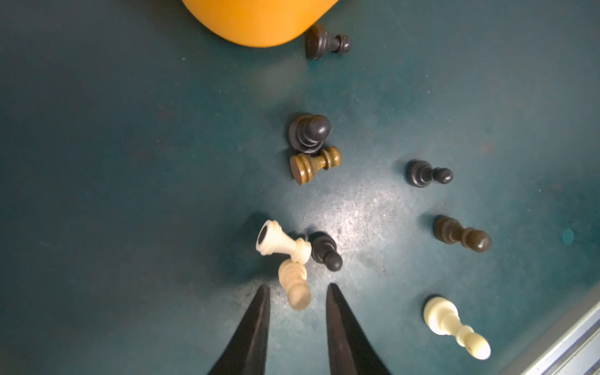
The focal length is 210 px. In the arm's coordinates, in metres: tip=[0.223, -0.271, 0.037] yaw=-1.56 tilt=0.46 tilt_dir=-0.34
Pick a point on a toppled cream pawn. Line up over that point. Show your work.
Toppled cream pawn: at (294, 285)
Where the gripper would land: (296, 298)
Gap right in the picture: about -0.001 m
Gap up in the picture: about 0.004 m
Picture right, in the arm's axes = (cos(yaw), sin(yaw)) = (cos(-1.56), sin(-1.56)) = (0.011, -1.000)
Picture up, in the arm's axes = (-sin(yaw), cos(yaw)) = (1.000, 0.011)
Move = gap right * picture right + gap up * picture up = -0.001 * (0.011, -1.000) + 0.004 * (1.000, 0.011) = (0.004, 0.001) m
New position = tip + move = (0.223, -0.271) + (0.004, 0.001) = (0.227, -0.270) m
Distance to move = sqrt(0.004^2 + 0.001^2) = 0.004 m
Already lined up (within 0.02 m)? 0.004 < 0.02, so yes
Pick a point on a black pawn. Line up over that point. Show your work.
Black pawn: at (326, 252)
Where the gripper would land: (296, 298)
Gap right in the picture: about 0.017 m
Gap up in the picture: about 0.015 m
Picture right, in the arm's axes = (cos(yaw), sin(yaw)) = (cos(-1.56), sin(-1.56)) = (0.011, -1.000)
Picture up, in the arm's axes = (-sin(yaw), cos(yaw)) = (1.000, 0.011)
Move = gap right * picture right + gap up * picture up = 0.017 * (0.011, -1.000) + 0.015 * (1.000, 0.011) = (0.015, -0.017) m
New position = tip + move = (0.223, -0.271) + (0.015, -0.017) = (0.238, -0.288) m
Distance to move = sqrt(0.015^2 + (-0.017)^2) = 0.023 m
Already lined up (within 0.02 m)? 0.023 >= 0.02, so no
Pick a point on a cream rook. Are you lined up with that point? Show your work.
Cream rook: at (280, 241)
Where the gripper would land: (296, 298)
Gap right in the picture: about -0.007 m
Gap up in the picture: about 0.022 m
Picture right, in the arm's axes = (cos(yaw), sin(yaw)) = (cos(-1.56), sin(-1.56)) = (0.011, -1.000)
Picture up, in the arm's axes = (-sin(yaw), cos(yaw)) = (1.000, 0.011)
Move = gap right * picture right + gap up * picture up = -0.007 * (0.011, -1.000) + 0.022 * (1.000, 0.011) = (0.022, 0.007) m
New position = tip + move = (0.223, -0.271) + (0.022, 0.007) = (0.245, -0.264) m
Distance to move = sqrt(0.022^2 + 0.007^2) = 0.023 m
Lined up (within 0.02 m)? 0.023 >= 0.02, so no
